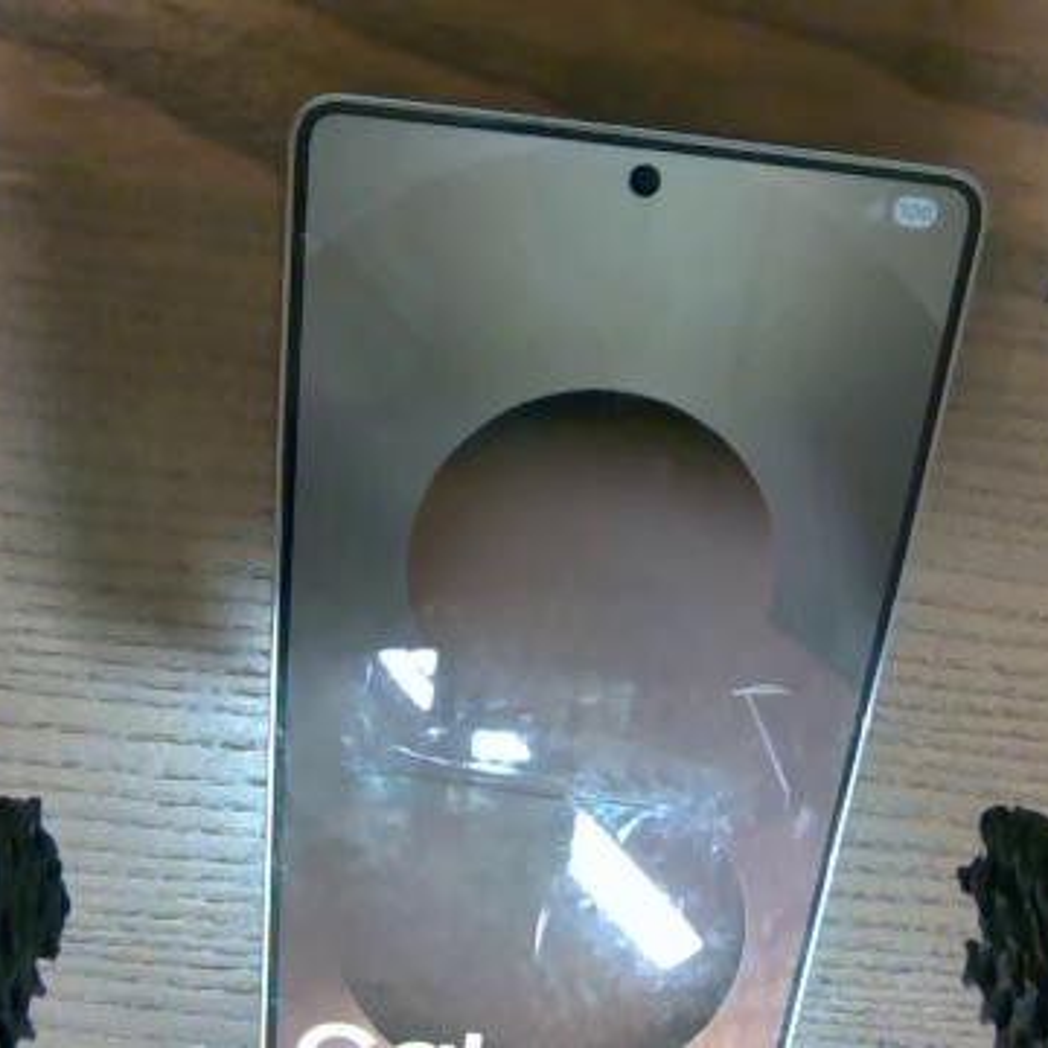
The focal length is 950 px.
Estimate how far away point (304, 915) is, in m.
0.138
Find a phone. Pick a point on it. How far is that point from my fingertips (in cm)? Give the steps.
Where the fingertips would meet: pixel (524, 860), depth ≈ 9.5 cm
Phone: pixel (627, 318), depth ≈ 11.4 cm
Ahead = object depth − fingertip depth = 11.4 − 9.5 = 1.9 cm
Right of the fingertips ≈ 1.2 cm
Down from the fingertips ≈ -5.9 cm
Distance = √(ahead² + right² + down²) = √(1.9² + 1.2² + (-5.9)²) = 6.3 cm
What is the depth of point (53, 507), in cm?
11.9
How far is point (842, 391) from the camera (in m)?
0.118
